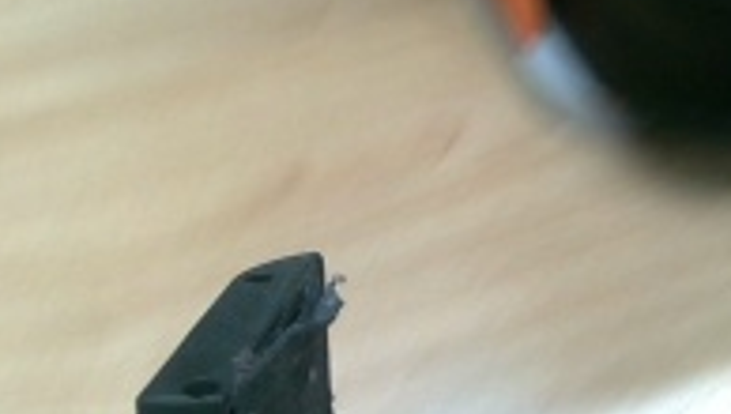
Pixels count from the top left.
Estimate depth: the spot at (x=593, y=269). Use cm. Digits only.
18.3
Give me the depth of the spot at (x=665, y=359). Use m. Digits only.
0.166
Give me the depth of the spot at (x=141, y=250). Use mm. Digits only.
201
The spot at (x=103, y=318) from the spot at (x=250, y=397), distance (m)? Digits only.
0.125
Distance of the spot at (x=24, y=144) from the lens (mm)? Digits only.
230
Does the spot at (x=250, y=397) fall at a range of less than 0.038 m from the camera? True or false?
false
